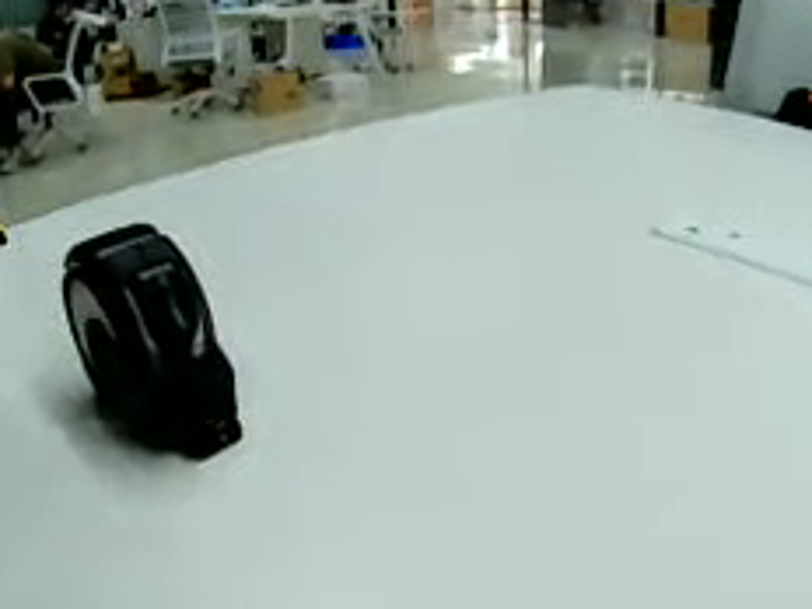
What's your best estimate of how long the black tape measure near (141, 323) is?
Answer:
~104 mm
Quick one: depth of the black tape measure near (141, 323)?
Answer:
~295 mm
